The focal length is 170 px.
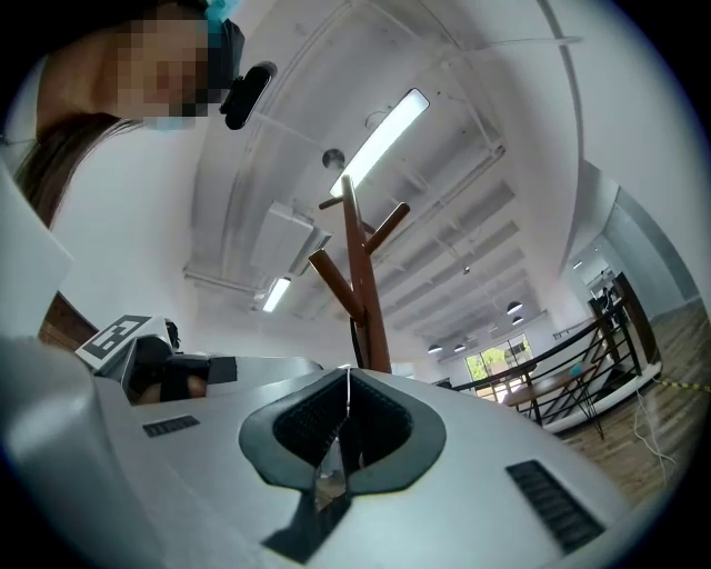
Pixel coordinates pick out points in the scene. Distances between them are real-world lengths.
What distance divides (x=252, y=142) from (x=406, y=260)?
2.949 meters

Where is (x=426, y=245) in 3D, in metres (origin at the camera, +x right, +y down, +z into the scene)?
(1.287, -0.715, 2.926)

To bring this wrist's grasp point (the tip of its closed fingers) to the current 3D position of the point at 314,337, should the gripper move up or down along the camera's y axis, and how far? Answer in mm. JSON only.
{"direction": "down", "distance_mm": 1224}

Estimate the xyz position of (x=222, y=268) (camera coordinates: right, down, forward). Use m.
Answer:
(-2.198, -0.253, 2.337)

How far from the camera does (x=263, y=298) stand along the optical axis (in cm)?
267.2

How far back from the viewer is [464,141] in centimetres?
146.1

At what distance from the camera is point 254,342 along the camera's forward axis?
3024mm

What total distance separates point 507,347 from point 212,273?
7.261 metres

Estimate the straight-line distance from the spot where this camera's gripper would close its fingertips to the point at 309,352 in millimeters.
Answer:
3933

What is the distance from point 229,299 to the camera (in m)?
3.094

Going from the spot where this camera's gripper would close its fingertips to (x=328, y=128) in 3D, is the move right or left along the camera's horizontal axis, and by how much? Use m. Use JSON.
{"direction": "left", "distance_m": 0.264}

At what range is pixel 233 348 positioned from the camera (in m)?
2.727

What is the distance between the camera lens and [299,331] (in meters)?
3.706

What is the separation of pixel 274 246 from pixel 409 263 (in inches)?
99.30

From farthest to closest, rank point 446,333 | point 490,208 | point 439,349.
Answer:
1. point 446,333
2. point 439,349
3. point 490,208

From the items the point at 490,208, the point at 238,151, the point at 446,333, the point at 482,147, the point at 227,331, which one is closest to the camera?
the point at 238,151

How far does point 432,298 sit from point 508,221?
246.3cm

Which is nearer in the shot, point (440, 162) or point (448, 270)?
point (440, 162)

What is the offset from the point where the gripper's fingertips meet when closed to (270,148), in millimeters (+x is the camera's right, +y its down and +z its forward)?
(-842, -1396, 1183)

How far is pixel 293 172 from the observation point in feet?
5.082

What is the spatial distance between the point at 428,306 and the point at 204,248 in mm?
4980

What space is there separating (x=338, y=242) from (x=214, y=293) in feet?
9.428

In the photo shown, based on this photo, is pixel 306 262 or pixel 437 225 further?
pixel 437 225

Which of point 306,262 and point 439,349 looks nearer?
point 306,262

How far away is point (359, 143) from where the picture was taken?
1.447m

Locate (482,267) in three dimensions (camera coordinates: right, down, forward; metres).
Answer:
(2.852, -0.372, 3.261)

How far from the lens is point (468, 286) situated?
12.171ft
